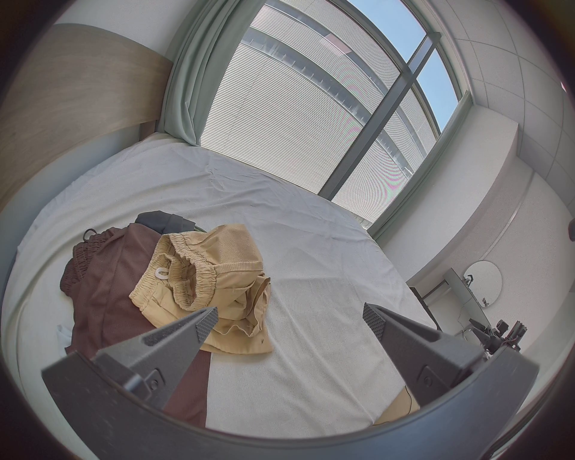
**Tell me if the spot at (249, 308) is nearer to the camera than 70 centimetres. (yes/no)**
yes

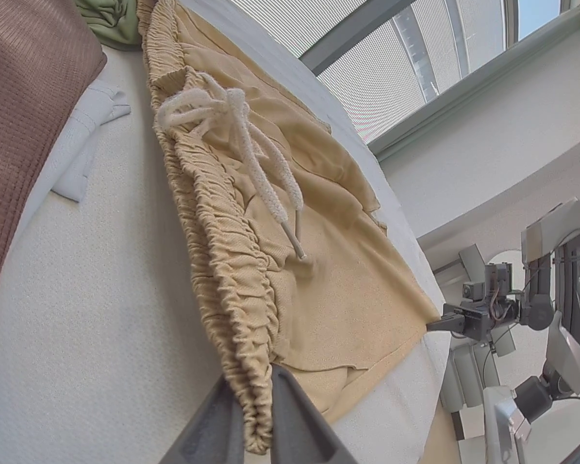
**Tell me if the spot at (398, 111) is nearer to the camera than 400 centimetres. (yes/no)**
yes

